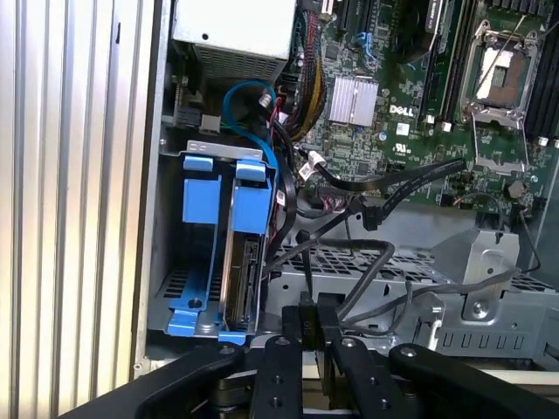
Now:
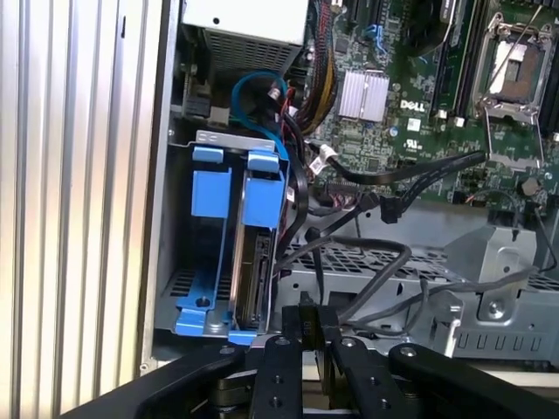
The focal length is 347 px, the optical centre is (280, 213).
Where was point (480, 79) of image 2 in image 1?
[468, 85]
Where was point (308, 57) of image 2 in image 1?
[299, 63]
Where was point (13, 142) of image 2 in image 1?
[10, 146]
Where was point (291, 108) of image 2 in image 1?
[281, 115]
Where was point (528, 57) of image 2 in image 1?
[514, 63]
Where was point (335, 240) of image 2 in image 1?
[322, 243]
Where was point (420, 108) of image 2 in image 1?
[409, 113]
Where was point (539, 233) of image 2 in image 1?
[523, 235]
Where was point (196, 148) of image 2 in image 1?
[186, 158]
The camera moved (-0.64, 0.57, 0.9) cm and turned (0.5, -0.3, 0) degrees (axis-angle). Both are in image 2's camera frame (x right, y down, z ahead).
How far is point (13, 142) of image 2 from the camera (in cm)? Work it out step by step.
Match in image 1: (10, 146)
Lens distortion: small
Without the rotation = (10, 146) rotated by (-0.5, 0.3, 0) degrees = (13, 149)
Shift in y = 149 - 142 = 7 px, too small to triangulate
Depth by eye ≈ 31.3 cm
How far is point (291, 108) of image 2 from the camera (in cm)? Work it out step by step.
Match in image 1: (281, 115)
Lens distortion: small
Without the rotation = (281, 115) rotated by (-0.5, 0.3, 0) degrees = (283, 118)
Shift in y = 118 - 108 = 10 px
Pixels from centre = 118 - 213 = -95 px
Depth = (focal length * move down - pixels from centre * move ahead) / shift = (347 * 0.57 - (-95) * 0.9) / 10 = (197.79 - (-85.5)) / 10 = 283.29 / 10 = 28.3 cm
